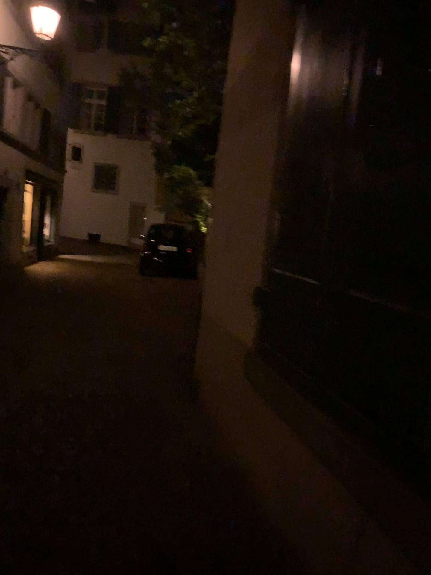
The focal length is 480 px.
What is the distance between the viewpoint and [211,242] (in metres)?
3.43

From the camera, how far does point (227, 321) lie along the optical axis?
10.0 ft

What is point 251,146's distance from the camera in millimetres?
2975

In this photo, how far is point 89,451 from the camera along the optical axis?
124 inches

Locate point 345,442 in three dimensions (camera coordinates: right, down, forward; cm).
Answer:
(44, 55, 162)

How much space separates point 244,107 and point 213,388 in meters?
1.86

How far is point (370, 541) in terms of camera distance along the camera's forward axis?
1.46 metres

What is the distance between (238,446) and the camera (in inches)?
108

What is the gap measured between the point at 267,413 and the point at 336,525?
2.42ft

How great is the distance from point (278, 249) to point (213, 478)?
1480 mm

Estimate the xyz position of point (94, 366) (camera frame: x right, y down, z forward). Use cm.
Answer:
(-124, 87, 491)

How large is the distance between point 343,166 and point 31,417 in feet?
9.65

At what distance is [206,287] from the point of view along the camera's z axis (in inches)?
135

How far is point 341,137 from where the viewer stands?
1854 mm

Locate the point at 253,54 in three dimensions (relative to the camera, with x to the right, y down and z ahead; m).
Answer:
(0.24, -1.40, 2.94)

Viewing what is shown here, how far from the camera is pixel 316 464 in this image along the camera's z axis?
1.85 metres

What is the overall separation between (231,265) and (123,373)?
2.23m
